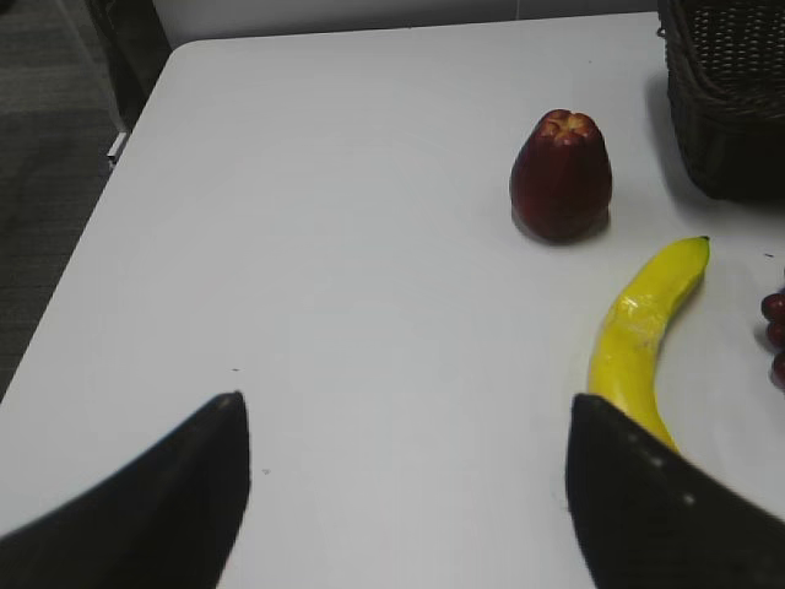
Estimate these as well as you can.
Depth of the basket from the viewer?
about 523 millimeters
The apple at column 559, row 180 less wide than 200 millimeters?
yes
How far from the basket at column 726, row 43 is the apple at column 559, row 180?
about 244 millimeters
